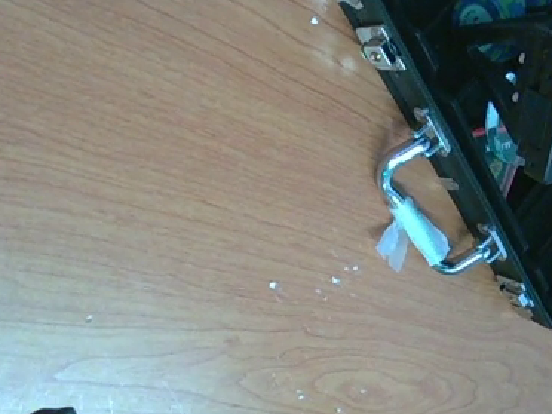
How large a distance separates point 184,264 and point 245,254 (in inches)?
1.30

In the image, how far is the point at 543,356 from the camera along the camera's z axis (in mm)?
464

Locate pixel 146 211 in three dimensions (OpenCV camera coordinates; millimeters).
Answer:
(-59, 2, 277)

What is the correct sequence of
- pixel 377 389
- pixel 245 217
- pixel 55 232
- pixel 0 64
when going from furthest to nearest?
1. pixel 377 389
2. pixel 245 217
3. pixel 55 232
4. pixel 0 64

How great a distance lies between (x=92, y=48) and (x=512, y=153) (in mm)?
259

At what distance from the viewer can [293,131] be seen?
0.31 m

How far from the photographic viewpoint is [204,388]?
1.010 ft

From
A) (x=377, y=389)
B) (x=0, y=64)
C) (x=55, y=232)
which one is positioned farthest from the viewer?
(x=377, y=389)

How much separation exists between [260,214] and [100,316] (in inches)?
3.60

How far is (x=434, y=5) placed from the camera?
0.32 m

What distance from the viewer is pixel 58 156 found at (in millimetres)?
254

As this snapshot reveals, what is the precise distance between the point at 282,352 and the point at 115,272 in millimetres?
108

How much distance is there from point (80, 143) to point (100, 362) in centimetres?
10.2

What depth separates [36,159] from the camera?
0.822 ft

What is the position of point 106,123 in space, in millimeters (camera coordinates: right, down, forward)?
(-72, -35, 261)

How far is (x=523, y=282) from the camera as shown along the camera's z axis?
377 millimetres

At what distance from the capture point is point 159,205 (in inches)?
11.00

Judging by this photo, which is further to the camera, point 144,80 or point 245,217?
point 245,217

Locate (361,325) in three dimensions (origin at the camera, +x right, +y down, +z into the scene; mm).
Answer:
(53, 74, 355)

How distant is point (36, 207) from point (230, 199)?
8.8cm

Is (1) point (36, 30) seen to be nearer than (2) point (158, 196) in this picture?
Yes

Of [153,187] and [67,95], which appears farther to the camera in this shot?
[153,187]

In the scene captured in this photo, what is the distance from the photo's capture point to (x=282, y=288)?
32.1 cm
